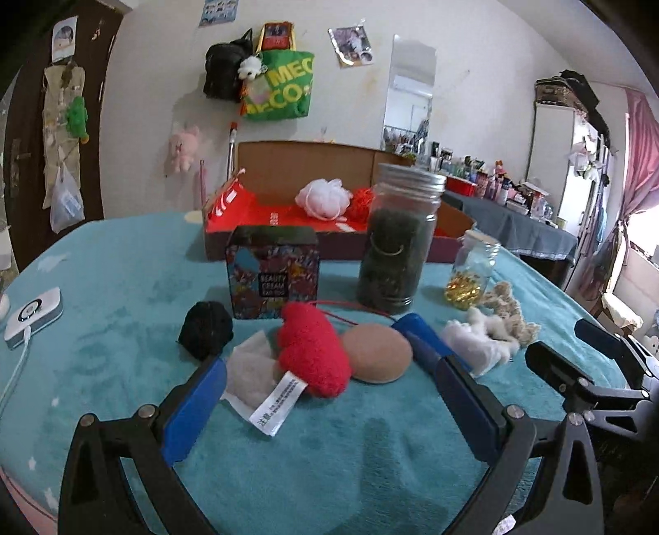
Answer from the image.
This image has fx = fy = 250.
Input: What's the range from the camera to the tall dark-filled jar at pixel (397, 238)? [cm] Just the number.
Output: 18.7
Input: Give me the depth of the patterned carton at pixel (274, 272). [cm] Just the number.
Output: 17.8
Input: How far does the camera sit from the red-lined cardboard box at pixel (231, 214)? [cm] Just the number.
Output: 34.5
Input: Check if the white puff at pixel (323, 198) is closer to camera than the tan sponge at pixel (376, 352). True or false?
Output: false
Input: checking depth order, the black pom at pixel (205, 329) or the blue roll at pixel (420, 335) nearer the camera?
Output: black pom
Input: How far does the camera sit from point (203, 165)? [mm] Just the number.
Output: 1109
